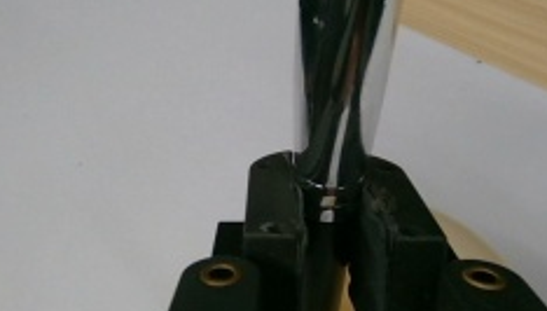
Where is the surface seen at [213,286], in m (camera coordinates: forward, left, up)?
(0.067, 0.008, -0.017)

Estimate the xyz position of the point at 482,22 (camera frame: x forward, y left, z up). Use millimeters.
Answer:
(342, -141, 90)

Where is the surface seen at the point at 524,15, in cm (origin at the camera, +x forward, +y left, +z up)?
(33.6, -16.6, 9.3)

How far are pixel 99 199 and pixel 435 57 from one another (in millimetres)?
222

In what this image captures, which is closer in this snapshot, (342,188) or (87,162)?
(342,188)

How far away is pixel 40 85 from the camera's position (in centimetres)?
38.3

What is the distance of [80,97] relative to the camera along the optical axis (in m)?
0.364

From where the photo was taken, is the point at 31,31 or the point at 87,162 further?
the point at 31,31

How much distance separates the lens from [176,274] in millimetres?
271

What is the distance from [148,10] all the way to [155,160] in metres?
0.144

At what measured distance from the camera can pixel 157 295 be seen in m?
0.267

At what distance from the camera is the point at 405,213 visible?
0.079 meters

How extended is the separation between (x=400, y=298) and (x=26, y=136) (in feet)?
1.131

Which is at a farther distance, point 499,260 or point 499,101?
point 499,101

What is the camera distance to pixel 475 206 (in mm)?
250

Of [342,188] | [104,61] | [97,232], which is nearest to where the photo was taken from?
[342,188]

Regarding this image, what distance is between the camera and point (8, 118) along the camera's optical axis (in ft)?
1.223

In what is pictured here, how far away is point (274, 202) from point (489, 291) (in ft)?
0.113

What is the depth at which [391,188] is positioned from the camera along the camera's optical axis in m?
0.088

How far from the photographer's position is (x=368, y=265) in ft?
0.273

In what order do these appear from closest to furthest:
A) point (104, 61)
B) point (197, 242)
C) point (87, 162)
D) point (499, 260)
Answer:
point (499, 260), point (197, 242), point (87, 162), point (104, 61)

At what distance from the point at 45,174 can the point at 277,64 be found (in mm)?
169

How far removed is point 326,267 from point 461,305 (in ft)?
0.109
